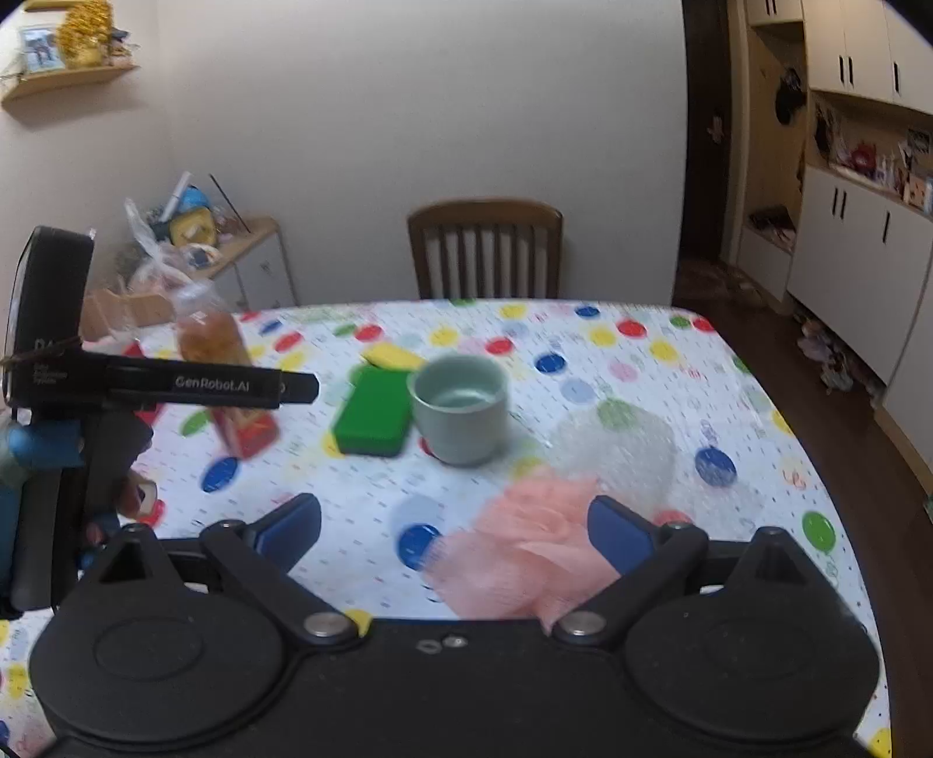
From this view, does the pale green cup appear narrower than 20 cm? Reply YES or NO. Answer: YES
If the pale green cup at [458, 393] had to go to where the green sponge at [374, 422] is, what would the move be in the camera's left/right, up/down and forward/back directions? [cm] Answer: left 8.2 cm, down 2.8 cm, back 1.2 cm
In camera terms, the target is the pale green cup at [458, 393]: what left/right, up/down and forward/back move should the yellow sponge at [390, 356] make to get there? [cm] Answer: right 8.4 cm, down 4.7 cm, back 10.5 cm
